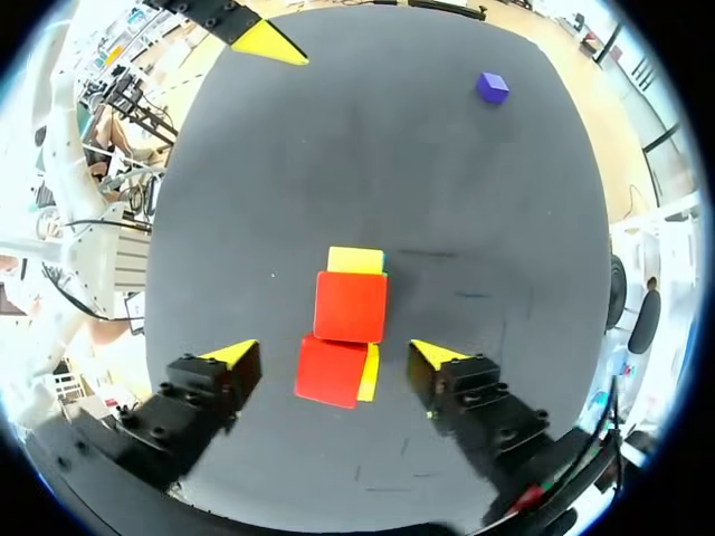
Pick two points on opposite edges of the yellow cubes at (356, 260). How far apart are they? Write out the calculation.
Physical size ≈ 3.2 cm
Endpoints: (327, 258), (384, 262)
Apparent size = √((384 - 327)² + (262 - 258)²) = 57 px
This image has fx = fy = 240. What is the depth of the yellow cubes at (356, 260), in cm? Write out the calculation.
Distance = focal length × physical size / apparent size = 240 × 3.2 / 57 = 13.5 cm
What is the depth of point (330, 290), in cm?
10.0
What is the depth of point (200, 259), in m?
0.245
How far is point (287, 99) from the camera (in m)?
0.248
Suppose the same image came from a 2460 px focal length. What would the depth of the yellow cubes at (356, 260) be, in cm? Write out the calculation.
Distance = focal length × physical size / apparent size = 2460 × 3.2 / 57 = 138.1 cm
